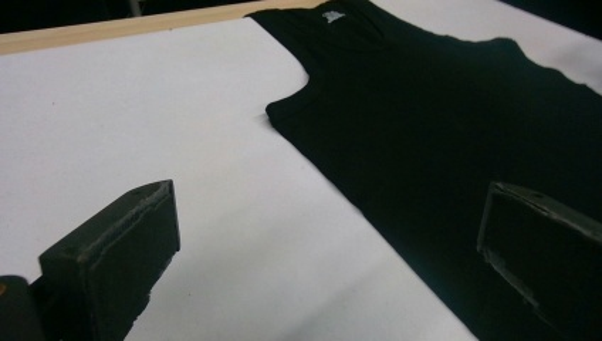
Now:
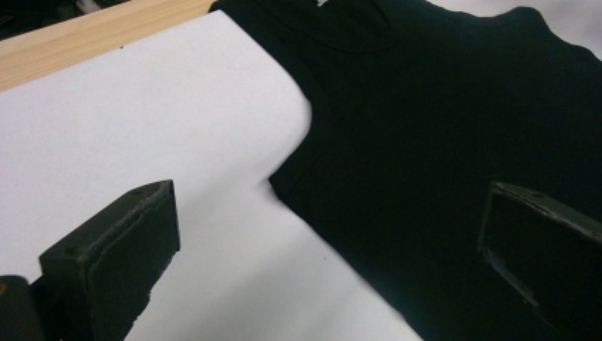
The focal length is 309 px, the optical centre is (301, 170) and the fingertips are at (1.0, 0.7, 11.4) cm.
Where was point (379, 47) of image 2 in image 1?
[373, 50]
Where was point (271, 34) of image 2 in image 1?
[287, 34]
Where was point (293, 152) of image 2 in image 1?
[287, 98]
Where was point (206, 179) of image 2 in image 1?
[217, 108]
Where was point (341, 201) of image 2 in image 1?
[323, 133]
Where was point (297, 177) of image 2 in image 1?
[288, 114]
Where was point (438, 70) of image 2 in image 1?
[421, 68]
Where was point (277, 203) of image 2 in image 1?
[270, 129]
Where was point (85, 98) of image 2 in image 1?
[137, 53]
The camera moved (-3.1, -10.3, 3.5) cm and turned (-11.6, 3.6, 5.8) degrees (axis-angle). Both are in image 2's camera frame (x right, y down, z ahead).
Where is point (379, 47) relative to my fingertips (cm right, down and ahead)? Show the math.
Match in image 1: (373, 50)
Lens distortion: small
Corrected for the turn = (373, 50) rotated by (11.6, -3.6, -5.8) degrees = (343, -34)
Shift in y = -34 - 47 = -81 px
Pixels from centre = -34 - 170 = -204 px
Depth = (focal length · move down - pixels from centre · move ahead) / shift = (309 · (-10.3) - (-204) · 3.5) / (-81) = (-3182.7 - (-714)) / (-81) = -2468.7 / (-81) = 30.5 cm
Right of the camera = (x - centre x) · depth / focal length = (379 - 301) · 30.5 / 309 = 7.7 cm
Down from the camera = (y - centre y) · depth / focal length = (47 - 170) · 30.5 / 309 = -12.1 cm
Offset = (right, down, depth) - fingertips = (7.7, -12.1, 30.5) - (1.0, 0.7, 11.4) = (6.7, -12.8, 19.1) cm
If I closed now, would that point be between the fingertips? no
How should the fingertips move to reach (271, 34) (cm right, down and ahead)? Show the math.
Match in image 1: (287, 34)
Lens distortion: small
Corrected for the turn = (287, 34) rotated by (11.6, -3.6, -5.8) degrees = (246, -47)
Shift in y = -47 - 34 = -81 px
Pixels from centre = -47 - 170 = -217 px
Depth = (focal length · move down - pixels from centre · move ahead) / shift = (309 · (-10.3) - (-217) · 3.5) / (-81) = (-3182.7 - (-759.5)) / (-81) = -2423.2 / (-81) = 29.9 cm
Right of the camera = (x - centre x) · depth / focal length = (271 - 301) · 29.9 / 309 = -2.9 cm
Down from the camera = (y - centre y) · depth / focal length = (34 - 170) · 29.9 / 309 = -13.2 cm
Offset = (right, down, depth) - fingertips = (-2.9, -13.2, 29.9) - (1.0, 0.7, 11.4) = (-3.9, -13.9, 18.5) cm
If I closed now, would that point be between the fingertips? no
